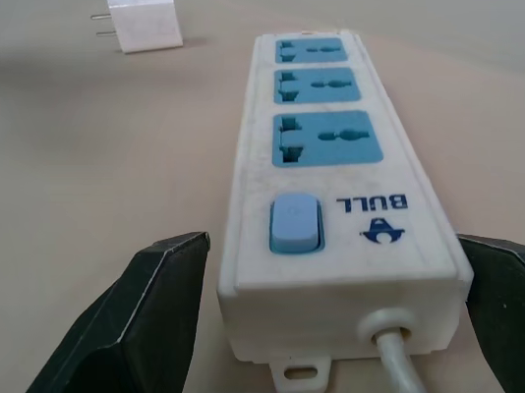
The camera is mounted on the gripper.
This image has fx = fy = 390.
Q: Which one is physically more compact, the blue switch or the power strip?
A: the blue switch
Q: To place the white charger at the blue switch, which direction across the image would it travel, left or right?
A: right
Q: Horizontally in the image, is the white charger on the left or the right of the power strip?
A: left
Q: On screen, must the blue switch move down or up to reach the white charger?
A: up
